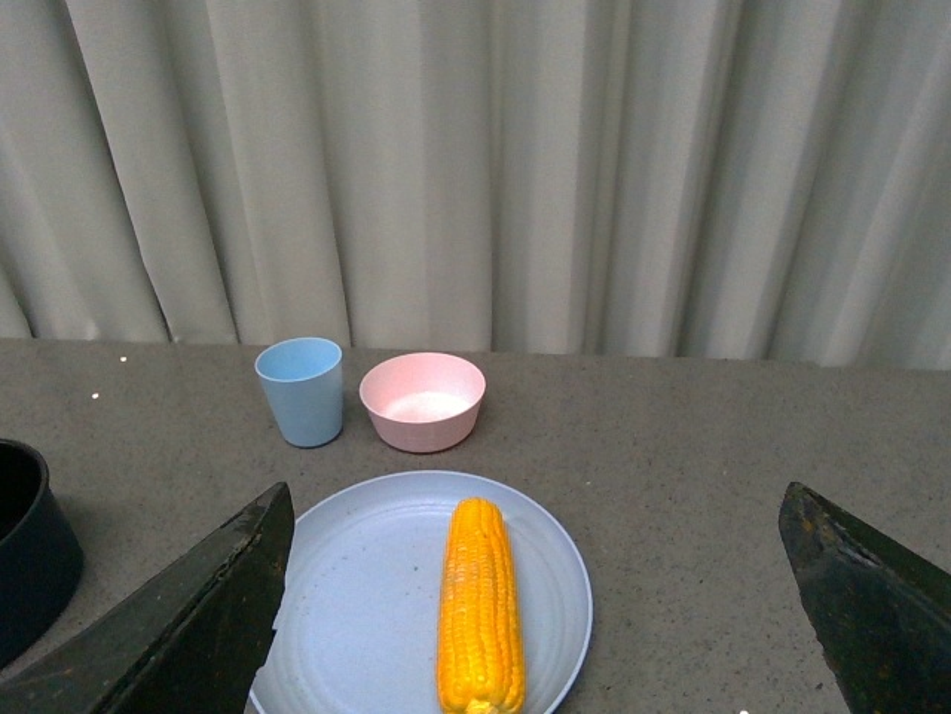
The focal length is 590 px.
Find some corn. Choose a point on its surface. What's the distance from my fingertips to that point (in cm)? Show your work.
Where the fingertips would meet: pixel (522, 497), depth ≈ 10.0 cm
Corn: pixel (479, 604), depth ≈ 35.1 cm
Forward = object depth - fingertip depth = 35.1 - 10.0 = 25.1 cm
Right of the fingertips ≈ -0.6 cm
Down from the fingertips ≈ 12.0 cm
Total distance = √(forward² + right² + down²) = √(25.1² + (-0.6)² + 12.0²) = 27.8 cm
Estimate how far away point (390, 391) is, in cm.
59.9
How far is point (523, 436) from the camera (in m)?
0.57
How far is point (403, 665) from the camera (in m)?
0.36
